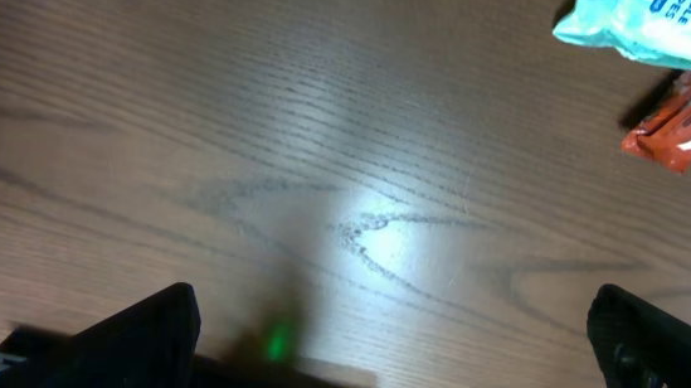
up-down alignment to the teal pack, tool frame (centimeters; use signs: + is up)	5
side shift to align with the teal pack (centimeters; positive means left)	-13
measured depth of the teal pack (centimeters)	18
